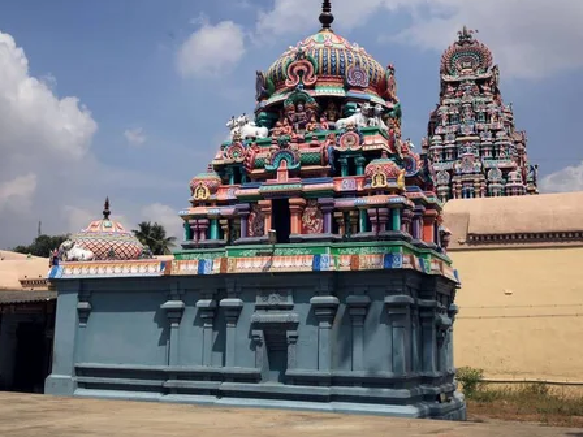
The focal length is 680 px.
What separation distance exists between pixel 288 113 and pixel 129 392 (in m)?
9.42

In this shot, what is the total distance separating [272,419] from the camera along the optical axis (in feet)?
48.5

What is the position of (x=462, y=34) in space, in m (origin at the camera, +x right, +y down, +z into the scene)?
(14.53, -15.64, 57.11)

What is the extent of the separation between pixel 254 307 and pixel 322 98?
299 inches

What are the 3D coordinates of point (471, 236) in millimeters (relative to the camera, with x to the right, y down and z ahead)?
(6990, 680, 26168)

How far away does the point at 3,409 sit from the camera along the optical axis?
1618cm

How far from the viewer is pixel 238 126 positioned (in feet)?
71.9

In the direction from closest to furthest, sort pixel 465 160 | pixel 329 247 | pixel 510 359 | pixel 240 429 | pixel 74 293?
pixel 240 429, pixel 329 247, pixel 74 293, pixel 510 359, pixel 465 160

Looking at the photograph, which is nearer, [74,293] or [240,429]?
[240,429]

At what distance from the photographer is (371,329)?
16.6 metres

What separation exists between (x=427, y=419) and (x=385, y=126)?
9.02m

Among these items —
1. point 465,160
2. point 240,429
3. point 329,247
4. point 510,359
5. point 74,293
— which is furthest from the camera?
point 465,160

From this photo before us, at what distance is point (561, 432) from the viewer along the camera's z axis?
1310cm

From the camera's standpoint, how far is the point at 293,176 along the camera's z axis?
64.0 feet

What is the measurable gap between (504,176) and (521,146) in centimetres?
797

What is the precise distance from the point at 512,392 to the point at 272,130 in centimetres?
1269

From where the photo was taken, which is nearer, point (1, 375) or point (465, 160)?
point (1, 375)

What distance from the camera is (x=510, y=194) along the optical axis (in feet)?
165

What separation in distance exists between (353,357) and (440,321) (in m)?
3.31

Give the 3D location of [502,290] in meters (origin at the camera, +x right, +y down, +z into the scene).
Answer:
(7.93, 2.71, 25.30)

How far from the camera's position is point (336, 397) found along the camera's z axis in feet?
54.2

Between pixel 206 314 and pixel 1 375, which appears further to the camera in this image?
pixel 1 375

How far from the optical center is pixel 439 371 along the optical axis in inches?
726
